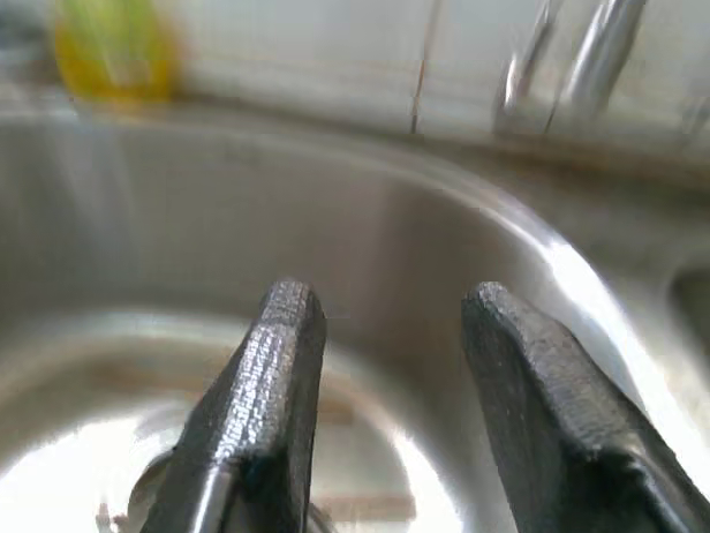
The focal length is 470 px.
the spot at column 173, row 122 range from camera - 30.2 centimeters
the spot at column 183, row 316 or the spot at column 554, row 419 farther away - the spot at column 183, row 316
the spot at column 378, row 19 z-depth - 30.5 centimeters
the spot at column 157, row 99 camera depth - 31.6 centimeters
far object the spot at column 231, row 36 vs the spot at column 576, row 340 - the spot at column 231, row 36
